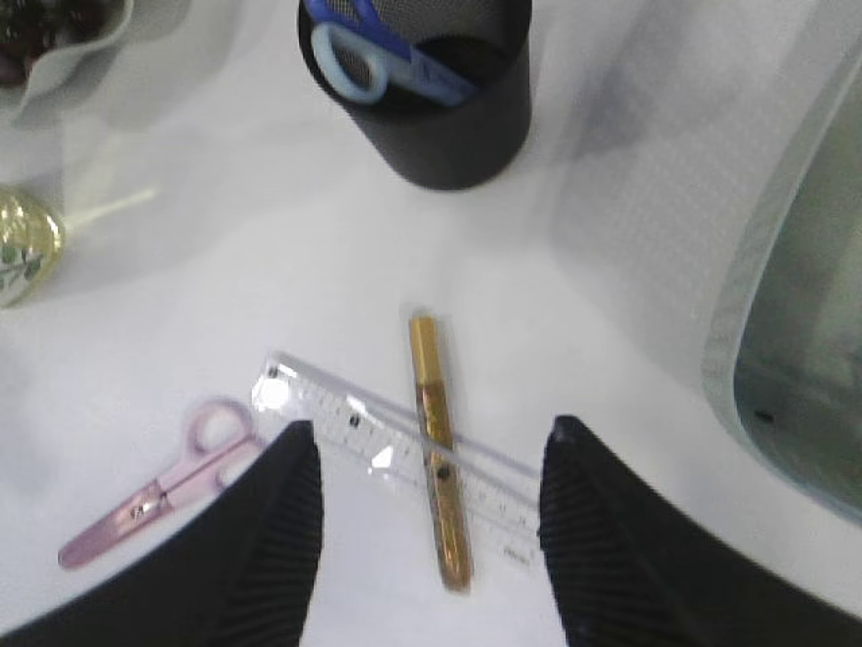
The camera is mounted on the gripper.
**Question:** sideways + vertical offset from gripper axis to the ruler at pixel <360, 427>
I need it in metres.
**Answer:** left 0.030 / down 0.116

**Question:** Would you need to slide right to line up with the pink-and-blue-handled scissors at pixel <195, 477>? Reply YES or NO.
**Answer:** NO.

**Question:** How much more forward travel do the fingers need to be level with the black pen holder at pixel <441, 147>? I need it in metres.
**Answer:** 0.154

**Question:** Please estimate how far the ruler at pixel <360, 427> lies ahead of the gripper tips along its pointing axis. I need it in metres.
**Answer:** 0.166

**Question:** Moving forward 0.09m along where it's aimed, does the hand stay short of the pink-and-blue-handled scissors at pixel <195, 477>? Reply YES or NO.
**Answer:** YES.

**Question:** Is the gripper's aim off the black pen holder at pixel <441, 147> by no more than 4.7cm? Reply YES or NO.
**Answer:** YES.

